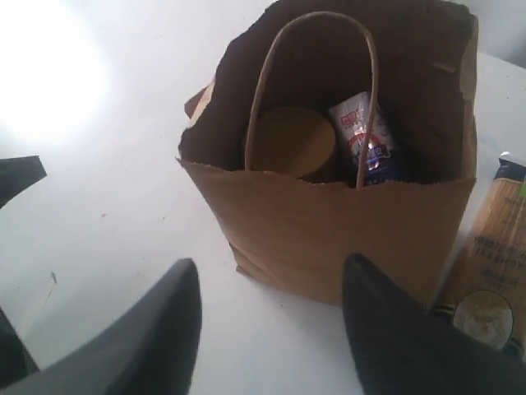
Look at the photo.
- Hey, is the silver-lidded can at pixel (349, 115) within 41 cm of your fingertips right now?
[A] Yes [B] No
- [A] Yes
